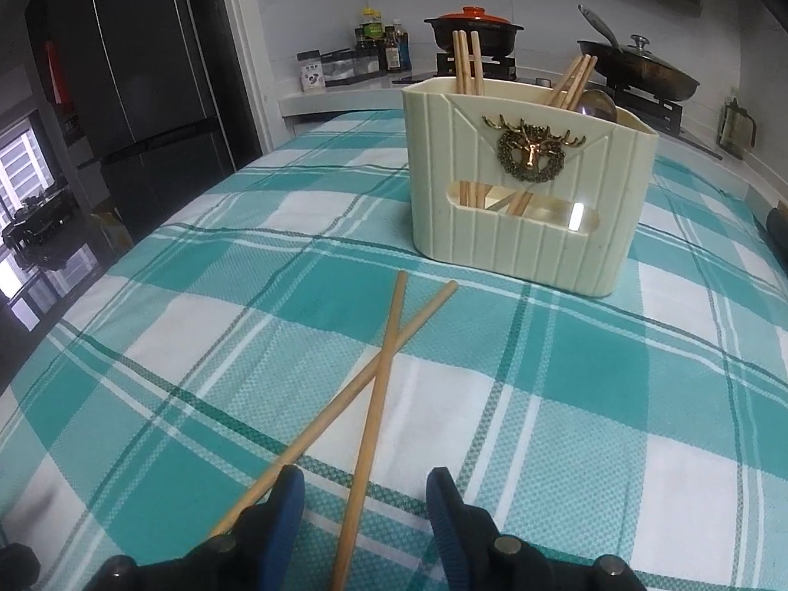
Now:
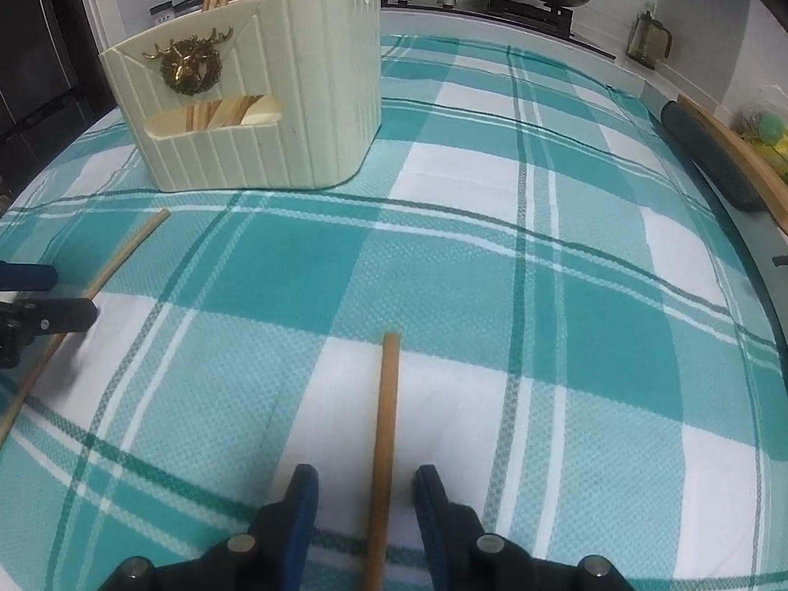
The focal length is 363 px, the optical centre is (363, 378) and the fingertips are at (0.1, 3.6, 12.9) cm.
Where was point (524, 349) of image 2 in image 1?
[741, 444]
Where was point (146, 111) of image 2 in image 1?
[456, 175]
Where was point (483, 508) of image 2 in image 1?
[733, 551]
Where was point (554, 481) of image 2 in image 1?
[761, 531]
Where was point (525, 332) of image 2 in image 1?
[739, 432]
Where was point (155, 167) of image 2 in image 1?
[437, 232]
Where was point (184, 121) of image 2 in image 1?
[474, 196]
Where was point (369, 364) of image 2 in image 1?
[675, 455]
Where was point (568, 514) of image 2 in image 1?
[767, 551]
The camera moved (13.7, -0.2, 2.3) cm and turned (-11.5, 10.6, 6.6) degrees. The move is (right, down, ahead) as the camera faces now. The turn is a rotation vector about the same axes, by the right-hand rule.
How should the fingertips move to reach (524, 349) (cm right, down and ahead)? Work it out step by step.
Match in image 1: (741, 444)
Lens distortion: too large to triangulate
Depth ≈ 14.5 cm
Right of the camera ≈ 6.9 cm
Down from the camera ≈ -1.3 cm
From the fingertips = (right, down, depth) - fingertips = (6.9, -1.3, 14.5) - (0.1, 3.6, 12.9) = (6.8, -4.9, 1.6) cm
Between the fingers? no
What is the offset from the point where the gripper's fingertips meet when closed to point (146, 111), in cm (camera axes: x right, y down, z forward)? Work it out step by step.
Match in image 1: (456, 175)
Lens distortion: too large to triangulate
Depth ≈ 14.4 cm
Right of the camera ≈ -13.1 cm
Down from the camera ≈ -16.2 cm
From the fingertips = (right, down, depth) - fingertips = (-13.1, -16.2, 14.4) - (0.1, 3.6, 12.9) = (-13.2, -19.8, 1.5) cm
Between the fingers? no
